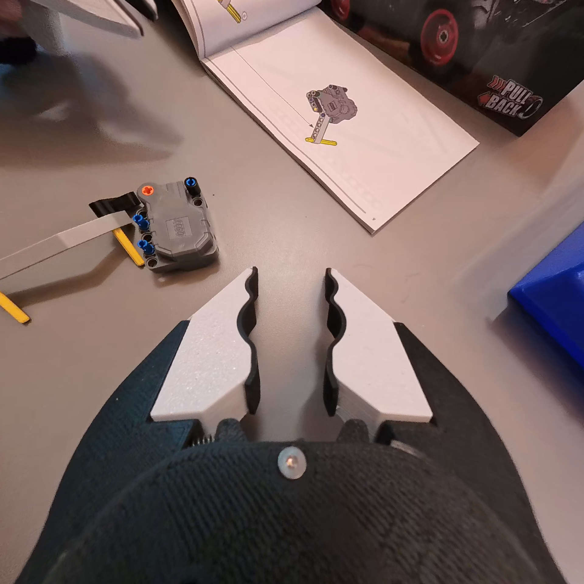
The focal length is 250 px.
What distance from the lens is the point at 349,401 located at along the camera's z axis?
0.225ft

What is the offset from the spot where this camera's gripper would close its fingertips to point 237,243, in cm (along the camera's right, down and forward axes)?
(-3.6, -1.7, 0.8)

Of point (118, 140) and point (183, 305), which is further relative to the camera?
point (118, 140)

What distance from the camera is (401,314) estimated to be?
0.15 m

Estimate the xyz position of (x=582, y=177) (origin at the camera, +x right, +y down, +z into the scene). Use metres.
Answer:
(0.234, -0.092, 0.197)

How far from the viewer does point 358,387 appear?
0.224 ft

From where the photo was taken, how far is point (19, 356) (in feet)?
0.43

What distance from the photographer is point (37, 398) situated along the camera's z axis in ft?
0.42

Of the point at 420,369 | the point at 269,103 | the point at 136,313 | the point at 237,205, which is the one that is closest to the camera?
the point at 420,369

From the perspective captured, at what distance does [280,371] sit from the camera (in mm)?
140

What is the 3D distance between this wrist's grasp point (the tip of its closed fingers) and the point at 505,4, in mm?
223

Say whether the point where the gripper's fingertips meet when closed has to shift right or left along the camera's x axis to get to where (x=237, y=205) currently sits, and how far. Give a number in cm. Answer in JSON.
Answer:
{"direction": "left", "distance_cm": 3.7}

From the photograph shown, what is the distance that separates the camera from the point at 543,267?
6.08 inches

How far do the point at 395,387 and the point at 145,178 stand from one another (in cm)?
19.5

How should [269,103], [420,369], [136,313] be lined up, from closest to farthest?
[420,369], [136,313], [269,103]

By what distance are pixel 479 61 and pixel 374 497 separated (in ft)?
0.94

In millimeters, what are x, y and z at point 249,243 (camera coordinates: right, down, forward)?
(-28, -32, 161)

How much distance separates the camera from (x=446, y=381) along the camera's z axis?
0.231ft

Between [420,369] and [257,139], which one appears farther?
[257,139]

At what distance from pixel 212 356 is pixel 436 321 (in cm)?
14.0

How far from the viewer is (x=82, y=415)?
0.13m

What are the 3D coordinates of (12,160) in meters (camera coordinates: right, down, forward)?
(-0.188, -0.089, 0.165)

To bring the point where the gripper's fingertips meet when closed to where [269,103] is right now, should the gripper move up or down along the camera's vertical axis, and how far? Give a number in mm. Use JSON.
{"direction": "up", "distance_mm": 134}

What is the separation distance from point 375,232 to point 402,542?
0.16 m

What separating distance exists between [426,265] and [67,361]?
22.2 cm

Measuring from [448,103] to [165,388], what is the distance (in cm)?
29.0

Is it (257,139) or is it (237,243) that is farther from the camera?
(257,139)
